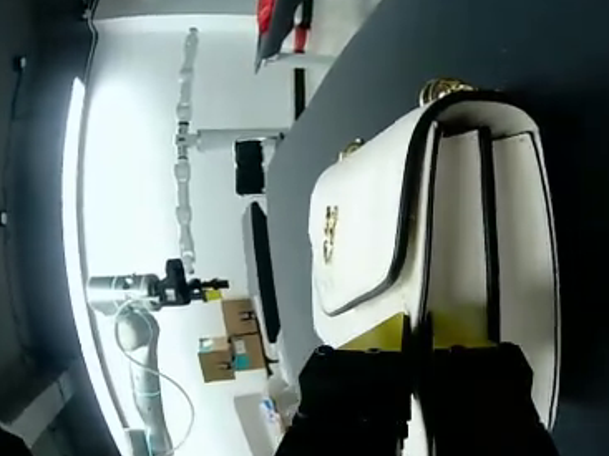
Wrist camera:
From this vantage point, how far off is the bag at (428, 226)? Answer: ~10.5 centimeters
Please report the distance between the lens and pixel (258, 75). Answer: ~344.2 centimeters
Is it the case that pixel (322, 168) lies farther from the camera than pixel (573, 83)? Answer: yes
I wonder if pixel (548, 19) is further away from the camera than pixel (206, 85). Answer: no
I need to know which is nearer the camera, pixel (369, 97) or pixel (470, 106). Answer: pixel (470, 106)
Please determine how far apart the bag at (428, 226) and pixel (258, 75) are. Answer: ~372.8 centimeters
